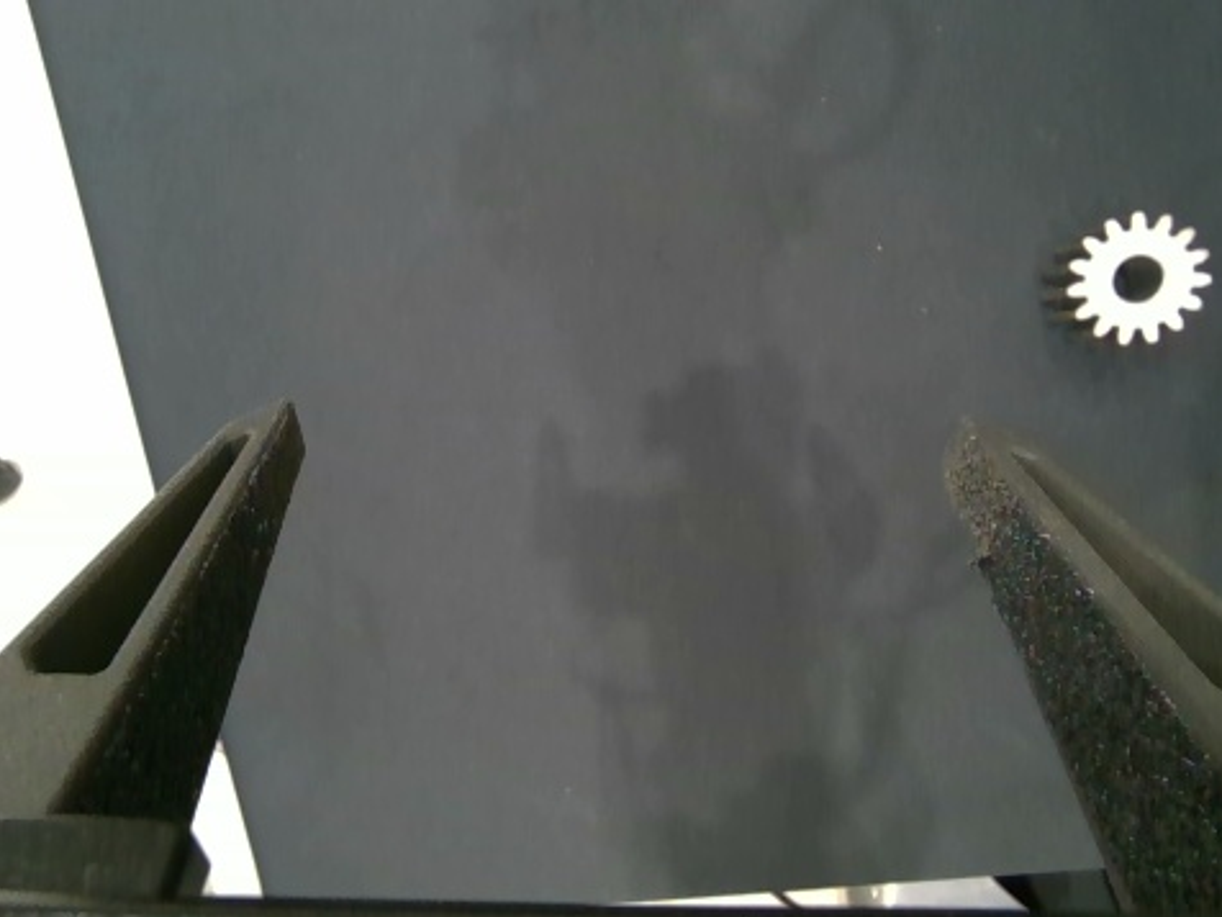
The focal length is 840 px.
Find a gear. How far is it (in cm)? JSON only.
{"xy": [1138, 245], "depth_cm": 27.3}
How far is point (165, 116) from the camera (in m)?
0.356
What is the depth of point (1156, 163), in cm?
29.0
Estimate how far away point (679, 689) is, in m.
0.349
